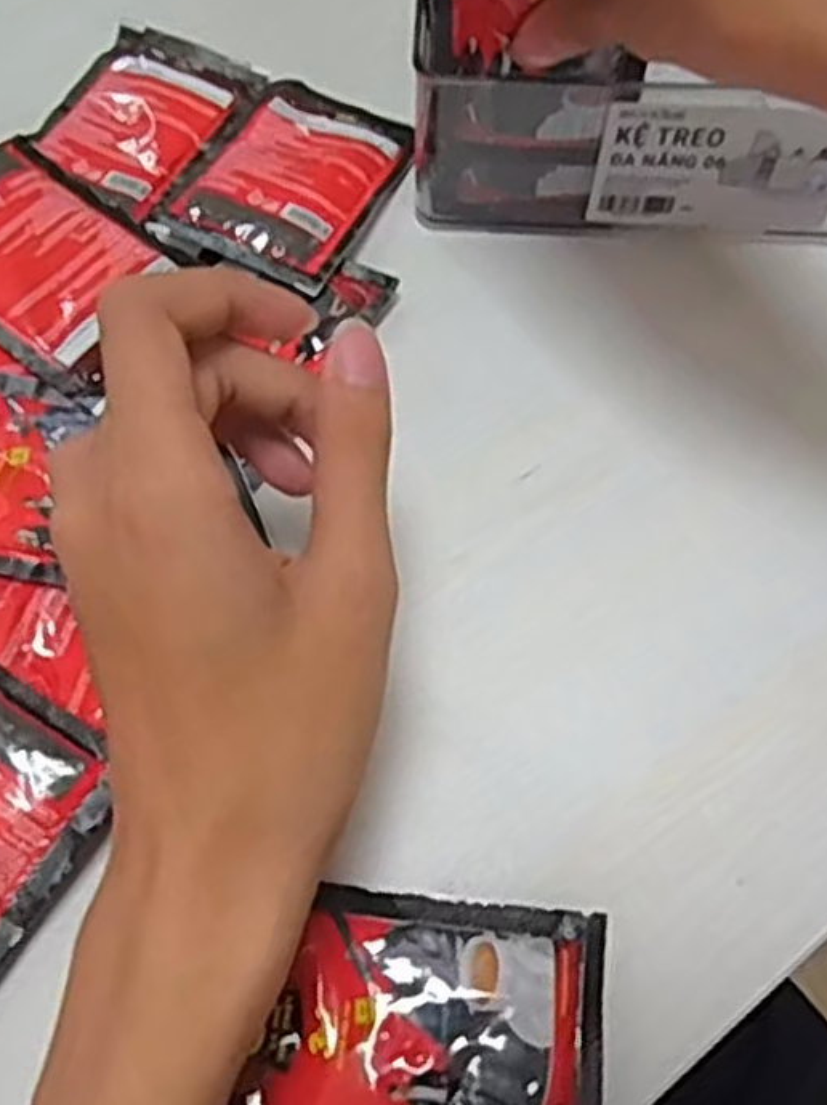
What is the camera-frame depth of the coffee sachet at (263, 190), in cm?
38.6
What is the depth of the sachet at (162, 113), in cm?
40.9
